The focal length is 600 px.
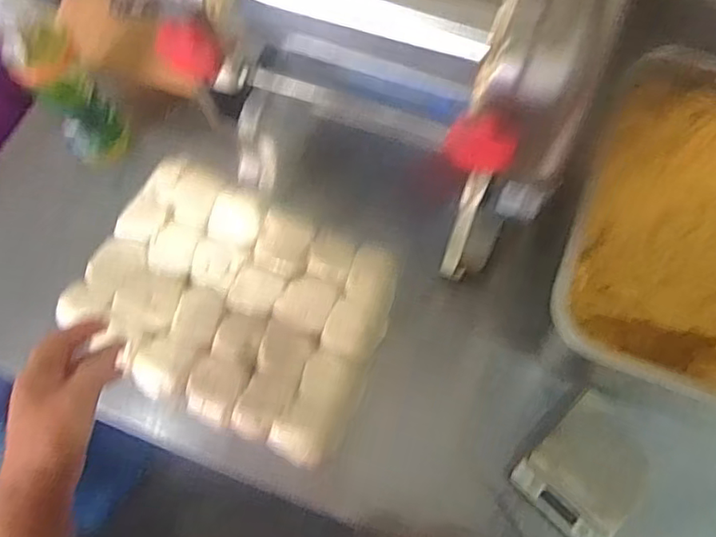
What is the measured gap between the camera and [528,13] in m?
0.35

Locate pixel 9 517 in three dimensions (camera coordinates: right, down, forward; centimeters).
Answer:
(-22.9, 16.4, 39.2)

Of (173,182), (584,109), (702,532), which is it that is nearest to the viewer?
(584,109)

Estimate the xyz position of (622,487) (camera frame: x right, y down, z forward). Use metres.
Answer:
(0.260, 0.215, 0.581)

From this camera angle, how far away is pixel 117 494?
1.24 meters

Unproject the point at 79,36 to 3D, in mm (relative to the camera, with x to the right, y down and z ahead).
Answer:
(-323, -269, 709)

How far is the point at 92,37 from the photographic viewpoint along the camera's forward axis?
0.71 metres

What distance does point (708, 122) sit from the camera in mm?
579

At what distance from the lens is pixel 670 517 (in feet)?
1.85

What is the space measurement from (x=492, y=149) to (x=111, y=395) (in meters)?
0.47

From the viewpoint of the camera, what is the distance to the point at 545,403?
686 millimetres

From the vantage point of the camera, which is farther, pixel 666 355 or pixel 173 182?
pixel 173 182

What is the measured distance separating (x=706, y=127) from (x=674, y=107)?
3.9 cm

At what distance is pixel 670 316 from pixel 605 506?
200 mm

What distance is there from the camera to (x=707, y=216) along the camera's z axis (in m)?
0.60

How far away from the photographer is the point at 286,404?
1.894 feet

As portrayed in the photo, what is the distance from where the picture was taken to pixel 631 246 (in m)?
0.60

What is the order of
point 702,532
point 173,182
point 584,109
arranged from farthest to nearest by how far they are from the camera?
point 173,182, point 702,532, point 584,109

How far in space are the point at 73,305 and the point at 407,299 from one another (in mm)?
403

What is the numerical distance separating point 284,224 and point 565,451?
14.47 inches

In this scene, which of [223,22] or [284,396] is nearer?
[223,22]

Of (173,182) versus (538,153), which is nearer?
(538,153)

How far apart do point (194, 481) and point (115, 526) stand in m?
0.17
